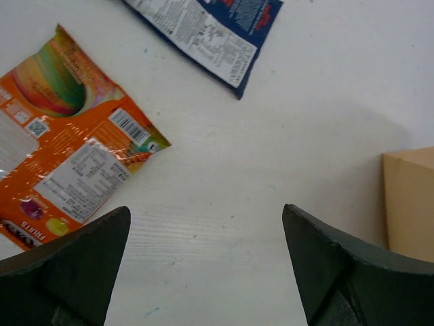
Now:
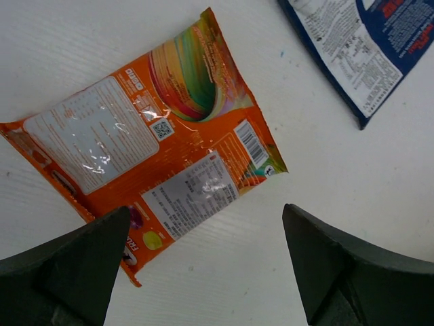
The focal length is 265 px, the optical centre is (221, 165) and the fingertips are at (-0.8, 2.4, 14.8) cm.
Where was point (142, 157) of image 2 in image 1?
[24, 155]
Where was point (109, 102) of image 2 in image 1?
out of view
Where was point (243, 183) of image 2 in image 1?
[130, 161]
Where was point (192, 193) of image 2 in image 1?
[81, 177]
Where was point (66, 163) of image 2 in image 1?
out of view
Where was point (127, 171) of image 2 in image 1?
[13, 169]
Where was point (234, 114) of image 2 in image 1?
[106, 105]
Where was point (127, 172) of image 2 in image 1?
[14, 170]
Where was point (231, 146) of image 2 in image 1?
[109, 131]
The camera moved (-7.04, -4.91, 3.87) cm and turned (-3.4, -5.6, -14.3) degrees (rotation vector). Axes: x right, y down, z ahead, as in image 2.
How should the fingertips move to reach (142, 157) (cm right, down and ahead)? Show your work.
In image 1: (24, 155)
Lens distortion: small
Corrected for the turn = (24, 155) rotated by (3.4, 5.6, 14.3) degrees = (70, 98)
Parallax in x = 70 - 142 = -72 px
Pixels from centre = 70 - 221 = -151 px
Depth = (focal length * move right - pixels from centre * move ahead) / parallax = (265 * (-7.04) - (-151) * 3.87) / (-72) = (-1865.6 - (-584.37)) / (-72) = -1281.23 / (-72) = 17.8 cm
Right of the camera = (x - centre x) * depth / focal length = (142 - 221) * 17.8 / 265 = -5.3 cm
Down from the camera = (y - centre y) * depth / focal length = (157 - 165) * 17.8 / 265 = -0.5 cm
From the fingertips = (right, down, depth) - fingertips = (-5.3, -0.5, 17.8) - (-0.8, 2.4, 14.8) = (-4.5, -2.9, 3.0) cm
If I closed now, would that point be between the fingertips? no
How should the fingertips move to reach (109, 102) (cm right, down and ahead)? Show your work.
In image 1: out of view, so can't triangulate
Depth ~ 16.5 cm
Right of the camera = (x - centre x) * depth / focal length = (109 - 221) * 16.5 / 265 = -7.0 cm
Down from the camera = (y - centre y) * depth / focal length = (102 - 165) * 16.5 / 265 = -3.9 cm
From the fingertips = (right, down, depth) - fingertips = (-7.0, -3.9, 16.5) - (-0.8, 2.4, 14.8) = (-6.2, -6.3, 1.7) cm
If I closed now, would that point be between the fingertips? no
